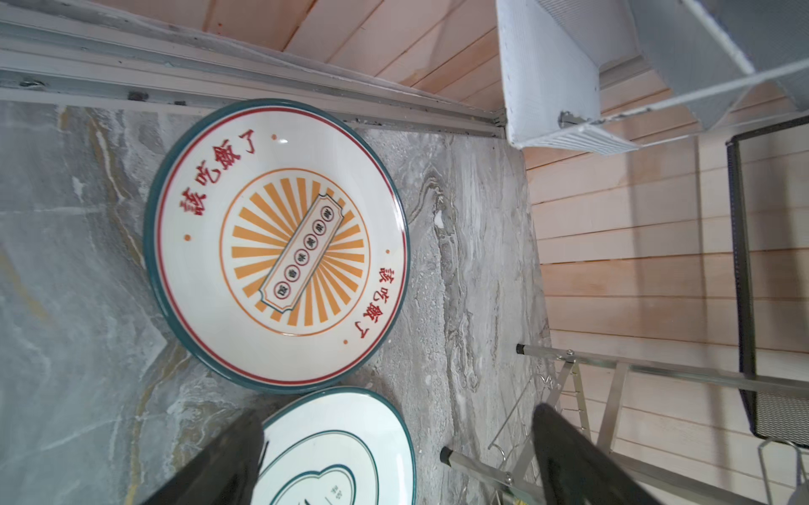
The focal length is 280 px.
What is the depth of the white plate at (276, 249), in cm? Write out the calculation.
Physical size ≈ 19.4 cm
Opposite edges: (156, 295), (397, 195)
Apparent size = sqrt((397 - 156)^2 + (295 - 195)^2) = 261 px
Depth = focal length * physical size / apparent size = 280 * 19.4 / 261 = 20.8 cm
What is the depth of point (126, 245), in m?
0.162
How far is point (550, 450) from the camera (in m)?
0.081
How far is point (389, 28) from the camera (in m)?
0.273
